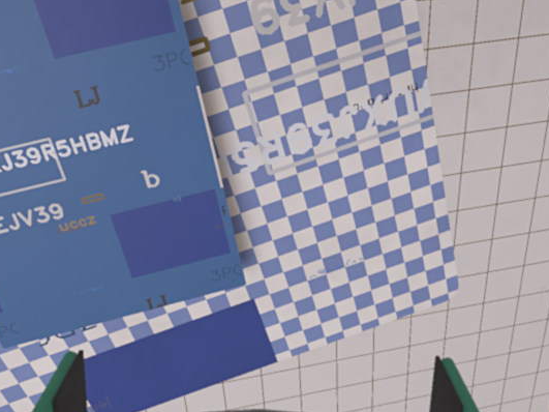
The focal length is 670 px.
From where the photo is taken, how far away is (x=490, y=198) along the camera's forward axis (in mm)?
476

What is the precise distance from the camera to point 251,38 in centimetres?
38.3

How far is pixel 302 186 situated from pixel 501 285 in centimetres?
19.3

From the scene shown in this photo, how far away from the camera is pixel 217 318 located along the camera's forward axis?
1.566 feet

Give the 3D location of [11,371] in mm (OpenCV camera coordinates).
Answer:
(-181, 114, 463)

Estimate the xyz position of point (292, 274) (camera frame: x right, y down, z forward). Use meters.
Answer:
(0.012, 0.049, 0.472)

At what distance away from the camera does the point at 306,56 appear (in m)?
0.395

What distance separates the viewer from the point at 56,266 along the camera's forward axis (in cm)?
40.6

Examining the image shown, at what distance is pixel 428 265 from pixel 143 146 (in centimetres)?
23.3

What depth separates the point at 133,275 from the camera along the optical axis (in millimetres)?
421

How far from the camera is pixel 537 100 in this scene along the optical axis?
444 millimetres

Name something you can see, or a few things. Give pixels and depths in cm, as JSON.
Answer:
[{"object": "book", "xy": [50, 135], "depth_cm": 36.6}]

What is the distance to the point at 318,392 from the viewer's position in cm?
53.7
